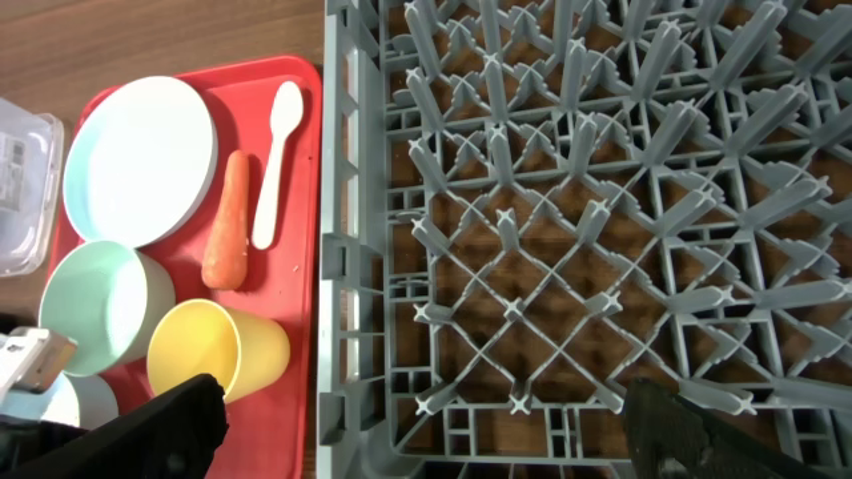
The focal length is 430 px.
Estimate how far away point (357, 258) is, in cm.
30.2
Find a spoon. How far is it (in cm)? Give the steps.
Location: (285, 117)
Opposite edges: (255, 247), (294, 84)
Size in pixels = √((294 − 255)² + (247 − 84)²) = 168 px
Physical size ≈ 15.8 cm
Distance = focal length × physical size ÷ size in pixels = 430 × 15.8 ÷ 168 = 40.4 cm
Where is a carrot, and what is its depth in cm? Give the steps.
Location: (226, 252)
Opposite edges: (224, 289), (227, 165)
Size in pixels = √((227 − 224)² + (289 − 165)²) = 124 px
Physical size ≈ 11.5 cm
Distance = focal length × physical size ÷ size in pixels = 430 × 11.5 ÷ 124 = 39.9 cm
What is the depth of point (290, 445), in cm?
34.6
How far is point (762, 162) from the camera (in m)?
0.299
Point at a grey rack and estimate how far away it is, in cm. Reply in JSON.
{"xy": [590, 131], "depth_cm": 26.6}
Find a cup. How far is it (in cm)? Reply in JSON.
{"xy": [214, 339], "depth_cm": 34.1}
